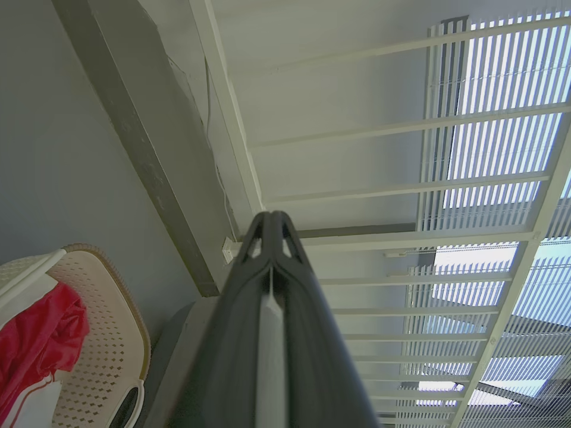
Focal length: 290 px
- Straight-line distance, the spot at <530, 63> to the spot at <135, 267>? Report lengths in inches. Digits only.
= 44.4
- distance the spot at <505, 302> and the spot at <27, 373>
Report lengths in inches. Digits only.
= 53.2
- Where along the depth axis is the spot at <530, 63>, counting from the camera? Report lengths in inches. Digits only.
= 29.8
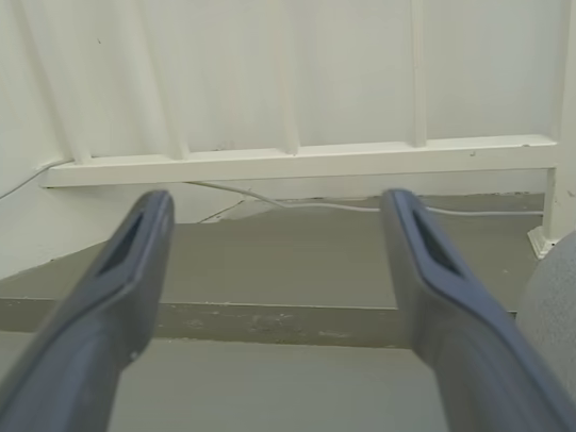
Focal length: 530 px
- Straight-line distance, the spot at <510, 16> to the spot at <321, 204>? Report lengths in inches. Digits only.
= 19.3
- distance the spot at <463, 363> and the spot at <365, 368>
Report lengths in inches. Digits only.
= 28.5
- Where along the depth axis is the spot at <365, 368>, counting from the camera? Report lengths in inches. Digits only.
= 30.2
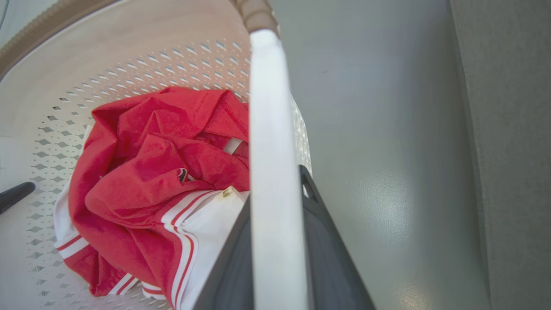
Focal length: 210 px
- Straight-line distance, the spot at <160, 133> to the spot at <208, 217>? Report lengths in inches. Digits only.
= 3.0
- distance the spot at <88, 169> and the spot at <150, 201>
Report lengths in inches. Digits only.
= 2.6
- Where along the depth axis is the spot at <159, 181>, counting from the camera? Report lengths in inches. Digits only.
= 5.5
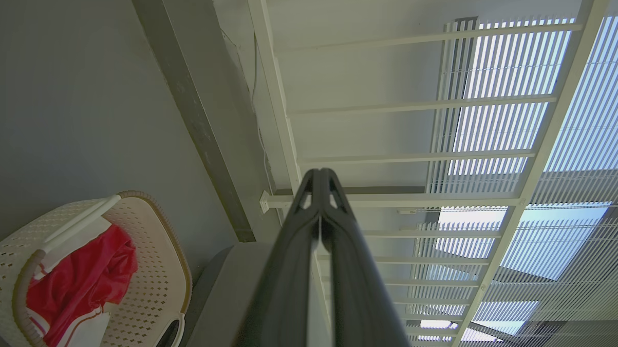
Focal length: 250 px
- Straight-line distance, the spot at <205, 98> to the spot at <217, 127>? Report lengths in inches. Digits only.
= 3.6
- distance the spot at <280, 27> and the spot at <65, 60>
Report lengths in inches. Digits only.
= 24.5
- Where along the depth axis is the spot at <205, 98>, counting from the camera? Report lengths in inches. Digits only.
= 27.2
